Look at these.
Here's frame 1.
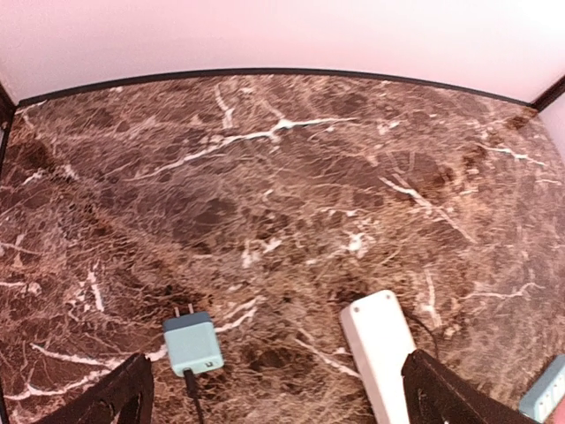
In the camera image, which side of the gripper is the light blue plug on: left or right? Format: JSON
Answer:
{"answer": "left"}
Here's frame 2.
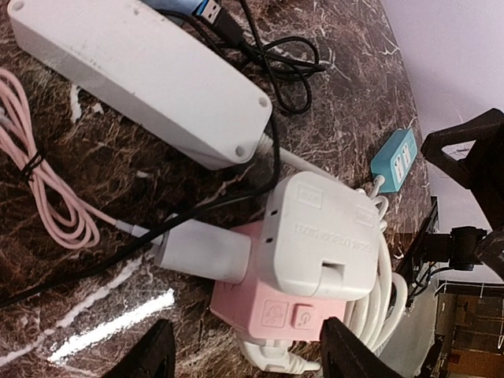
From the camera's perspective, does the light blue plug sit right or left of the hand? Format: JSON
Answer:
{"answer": "right"}
